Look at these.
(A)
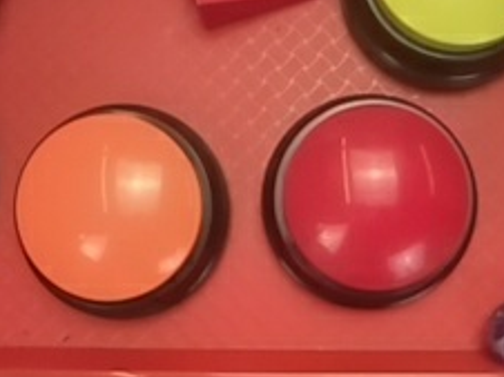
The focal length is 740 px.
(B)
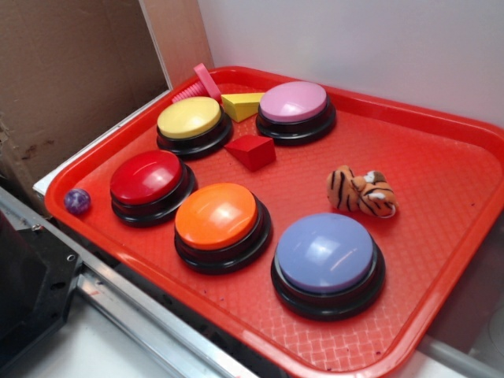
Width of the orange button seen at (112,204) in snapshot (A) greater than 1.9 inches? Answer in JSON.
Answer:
{"result": true}
